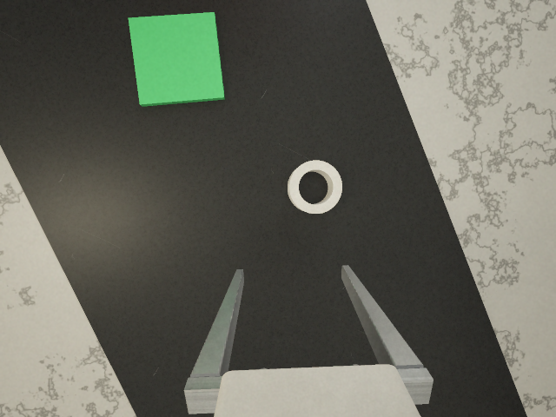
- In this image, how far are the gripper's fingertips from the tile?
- ~21.7 centimeters
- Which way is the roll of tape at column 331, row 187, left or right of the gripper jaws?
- right
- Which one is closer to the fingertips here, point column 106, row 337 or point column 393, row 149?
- point column 393, row 149
